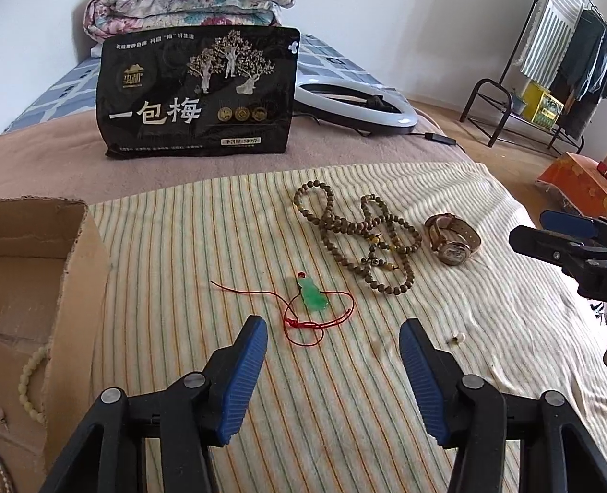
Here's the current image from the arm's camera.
Q: camera to pixel (x=465, y=395) distance pls
Answer in a sentence.
A: The estimated depth of pixel (x=465, y=395) from the camera is 61 mm.
Q: the depth at pixel (x=521, y=202)? Answer in a sentence.
A: Looking through the camera, pixel (x=521, y=202) is about 1092 mm away.
Q: Depth check: which is nearer the camera, pixel (x=320, y=78) or pixel (x=128, y=322)? Answer in a sentence.
A: Between pixel (x=320, y=78) and pixel (x=128, y=322), the one closer to the camera is pixel (x=128, y=322).
